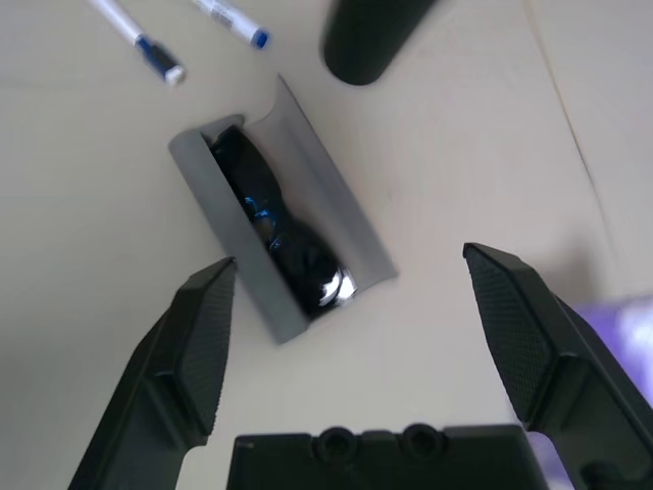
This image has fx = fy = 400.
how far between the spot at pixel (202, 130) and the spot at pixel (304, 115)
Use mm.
77

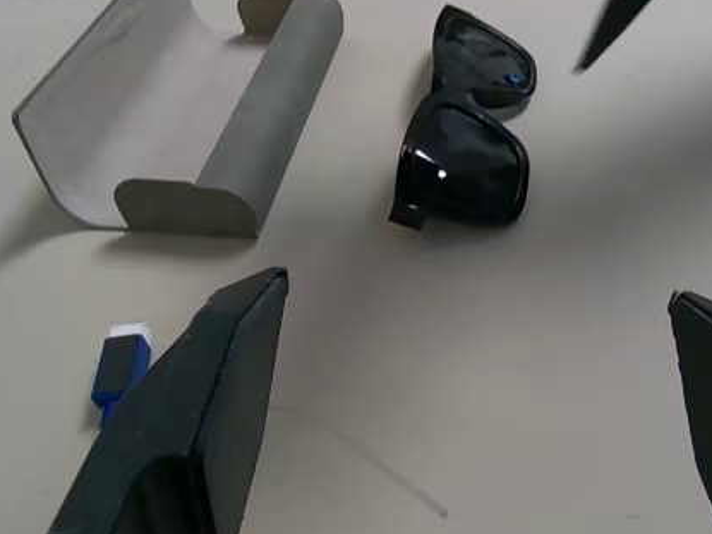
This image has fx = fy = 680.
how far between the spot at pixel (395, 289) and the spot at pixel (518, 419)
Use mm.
69

